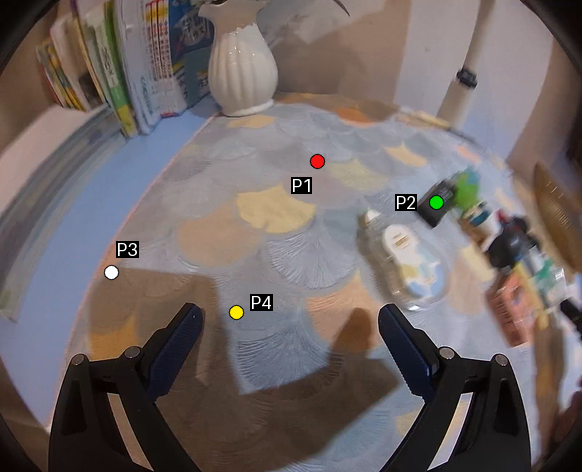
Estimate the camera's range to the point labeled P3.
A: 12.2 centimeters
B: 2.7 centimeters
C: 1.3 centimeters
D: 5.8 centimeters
A
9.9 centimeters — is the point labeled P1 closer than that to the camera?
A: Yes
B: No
B
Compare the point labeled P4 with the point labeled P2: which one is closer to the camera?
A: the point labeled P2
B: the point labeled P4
B
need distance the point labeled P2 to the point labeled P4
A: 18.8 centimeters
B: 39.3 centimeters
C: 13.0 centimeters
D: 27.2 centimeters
A
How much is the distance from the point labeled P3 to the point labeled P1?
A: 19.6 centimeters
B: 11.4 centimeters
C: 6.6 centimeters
A
